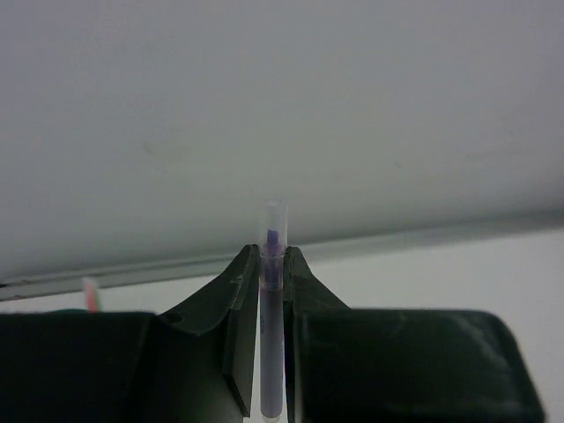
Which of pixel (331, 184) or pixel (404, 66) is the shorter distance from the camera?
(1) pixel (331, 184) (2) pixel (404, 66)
(2)
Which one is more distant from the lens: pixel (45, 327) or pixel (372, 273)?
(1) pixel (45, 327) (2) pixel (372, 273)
(2)
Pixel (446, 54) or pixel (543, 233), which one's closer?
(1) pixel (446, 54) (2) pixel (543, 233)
(1)
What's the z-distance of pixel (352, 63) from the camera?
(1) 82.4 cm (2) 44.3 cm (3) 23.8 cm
(2)
